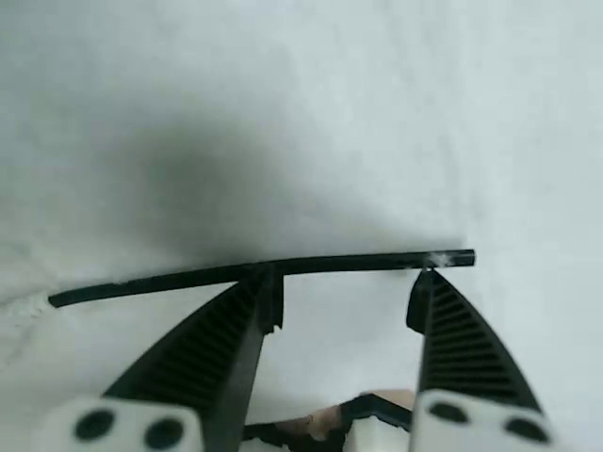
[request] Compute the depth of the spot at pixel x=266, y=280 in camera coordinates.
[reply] 125 millimeters
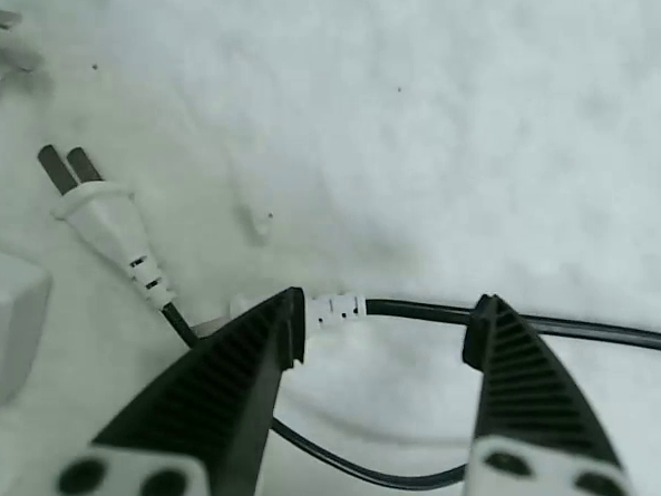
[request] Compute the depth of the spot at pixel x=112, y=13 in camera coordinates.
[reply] 135 millimeters
